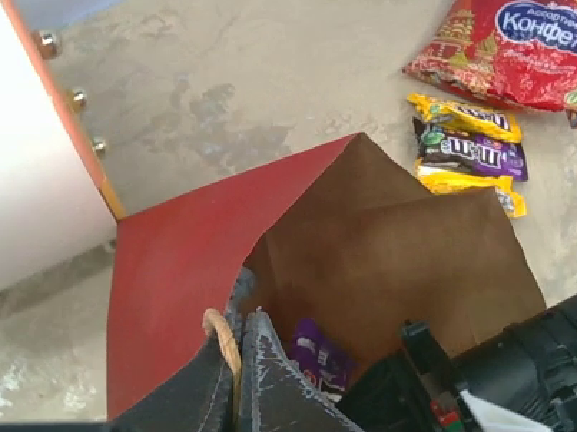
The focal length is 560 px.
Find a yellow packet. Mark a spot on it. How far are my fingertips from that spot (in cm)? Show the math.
Where the fingertips would meet: at (245, 324), depth ~ 14.8 cm
Yellow packet: at (456, 115), depth ~ 61.3 cm
Ahead = object depth - fingertip depth = 61.3 - 14.8 = 46.5 cm
Right of the fingertips ~ 20.6 cm
Down from the fingertips ~ -15.3 cm
Straight-line distance = sqrt(ahead**2 + right**2 + down**2) = sqrt(46.5**2 + 20.6**2 + (-15.3)**2) = 53.1 cm
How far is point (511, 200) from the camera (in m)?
0.576
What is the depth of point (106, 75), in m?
0.649
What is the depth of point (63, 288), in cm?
54.7
